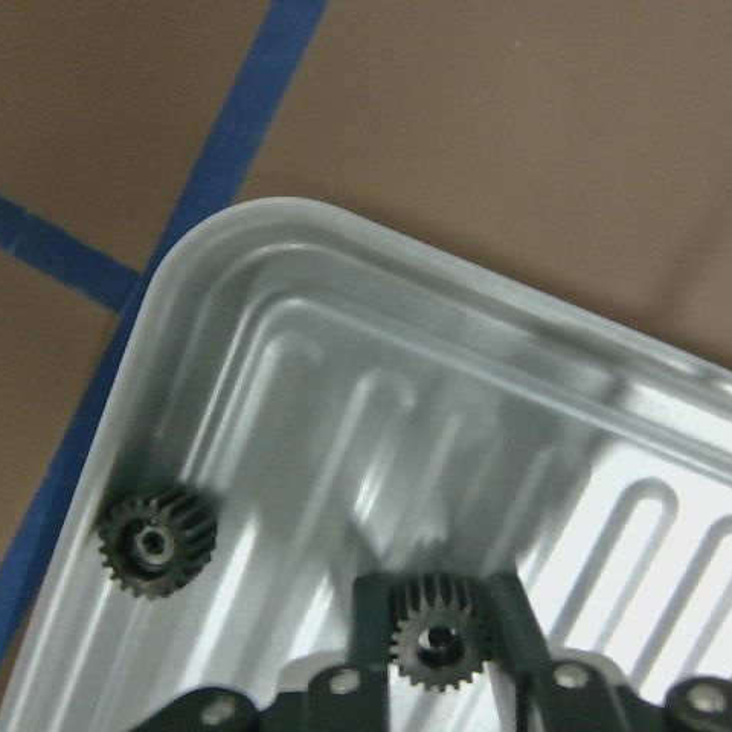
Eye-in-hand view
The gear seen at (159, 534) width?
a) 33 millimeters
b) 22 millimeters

b

